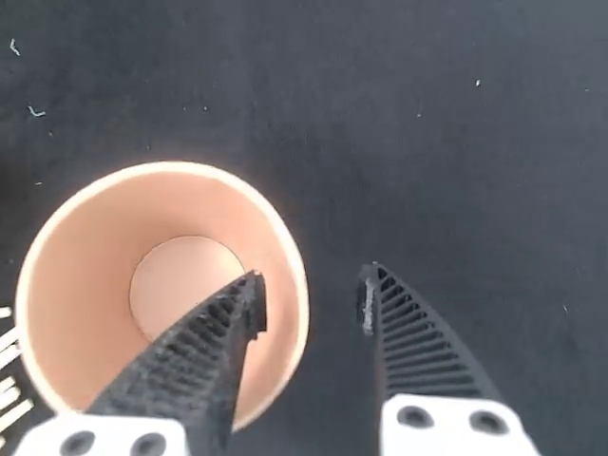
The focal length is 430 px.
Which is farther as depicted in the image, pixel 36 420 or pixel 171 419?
pixel 36 420

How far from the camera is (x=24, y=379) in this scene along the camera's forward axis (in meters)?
0.199

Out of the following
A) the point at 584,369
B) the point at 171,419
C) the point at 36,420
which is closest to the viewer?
the point at 171,419

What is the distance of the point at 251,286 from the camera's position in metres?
0.125

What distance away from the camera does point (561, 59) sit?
0.287 meters

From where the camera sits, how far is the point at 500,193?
0.265 metres

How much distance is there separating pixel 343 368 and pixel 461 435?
0.162 m

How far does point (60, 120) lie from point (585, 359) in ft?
1.071

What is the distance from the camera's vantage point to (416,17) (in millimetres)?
268

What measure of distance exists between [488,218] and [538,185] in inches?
1.66

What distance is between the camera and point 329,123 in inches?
9.73

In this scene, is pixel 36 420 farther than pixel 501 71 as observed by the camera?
No

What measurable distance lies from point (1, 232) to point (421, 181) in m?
0.221

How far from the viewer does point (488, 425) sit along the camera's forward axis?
0.258 feet

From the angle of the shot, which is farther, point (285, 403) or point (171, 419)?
point (285, 403)

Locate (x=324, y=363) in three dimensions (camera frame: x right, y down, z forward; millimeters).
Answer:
(5, 72, 229)

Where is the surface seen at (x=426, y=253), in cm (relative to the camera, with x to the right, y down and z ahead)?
(6.5, 1.4, 24.9)

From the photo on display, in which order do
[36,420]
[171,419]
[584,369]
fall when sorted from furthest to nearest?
[584,369] → [36,420] → [171,419]

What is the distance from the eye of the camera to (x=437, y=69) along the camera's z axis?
266mm

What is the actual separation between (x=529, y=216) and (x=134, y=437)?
0.257m

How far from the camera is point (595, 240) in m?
0.274

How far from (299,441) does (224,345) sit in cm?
14.6

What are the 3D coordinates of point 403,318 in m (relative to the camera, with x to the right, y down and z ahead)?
(0.022, 0.023, 0.108)
